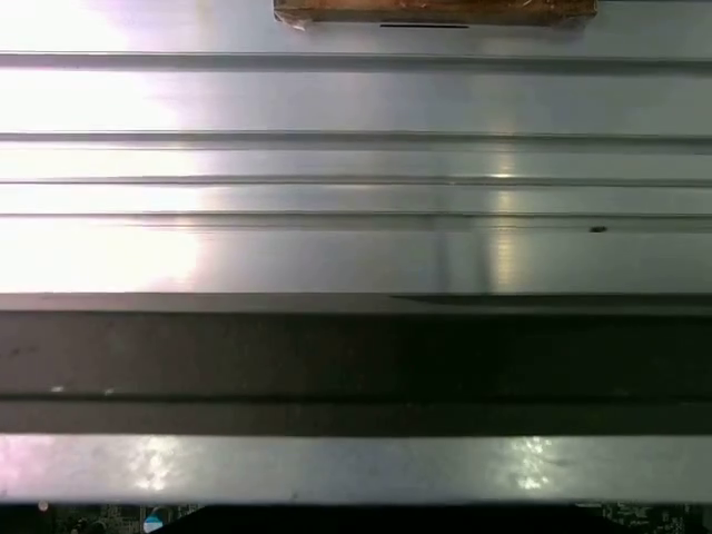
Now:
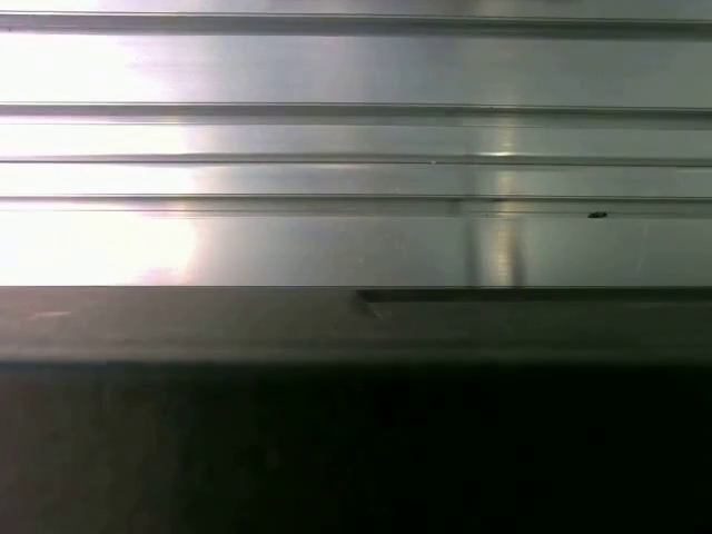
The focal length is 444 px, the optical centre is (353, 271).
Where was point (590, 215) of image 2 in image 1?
[590, 229]
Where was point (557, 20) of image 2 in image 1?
[561, 59]
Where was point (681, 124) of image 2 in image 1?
[670, 149]
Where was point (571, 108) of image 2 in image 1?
[573, 135]
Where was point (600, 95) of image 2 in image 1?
[598, 124]
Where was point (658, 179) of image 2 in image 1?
[650, 197]
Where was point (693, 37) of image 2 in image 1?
[679, 74]
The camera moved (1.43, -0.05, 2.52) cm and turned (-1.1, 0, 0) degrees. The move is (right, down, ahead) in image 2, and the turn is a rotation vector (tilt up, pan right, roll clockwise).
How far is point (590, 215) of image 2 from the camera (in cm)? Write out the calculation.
Match in image 1: (590, 229)
Lens distortion: small
Without the rotation = (590, 229) rotated by (1.1, 0, 0) degrees = (590, 220)
Disparity in y = 220 − 215 = 5 px, too small to triangulate
Estimated depth ≈ 21.6 cm
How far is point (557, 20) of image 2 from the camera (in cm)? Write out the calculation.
Match in image 1: (561, 59)
Lens distortion: small
Without the rotation = (561, 59) rotated by (1.1, 0, 0) degrees = (563, 48)
Disparity in y = 48 − 20 = 28 px
Pixels from centre = 48 − 271 = -223 px
Depth = (focal length × move down − pixels from centre × move ahead) / disparity = (444 × (-0.05) − (-223) × 2.52) / 28 = (-22.2 − (-561.96)) / 28 = 539.76 / 28 = 19.3 cm
